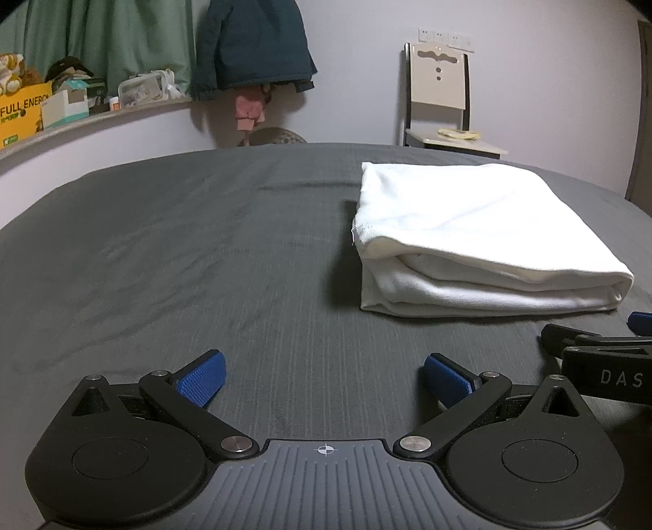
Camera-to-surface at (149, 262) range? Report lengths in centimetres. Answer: The scene depth at the surface at (149, 262) is 22 centimetres.
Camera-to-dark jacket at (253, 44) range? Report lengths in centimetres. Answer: The scene depth at the dark jacket at (253, 44) is 112 centimetres.
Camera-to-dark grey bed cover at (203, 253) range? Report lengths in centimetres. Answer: The scene depth at the dark grey bed cover at (203, 253) is 22 centimetres.
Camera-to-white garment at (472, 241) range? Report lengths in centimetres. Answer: The scene depth at the white garment at (472, 241) is 14 centimetres.
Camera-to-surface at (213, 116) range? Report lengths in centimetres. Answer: The scene depth at the surface at (213, 116) is 155 centimetres.
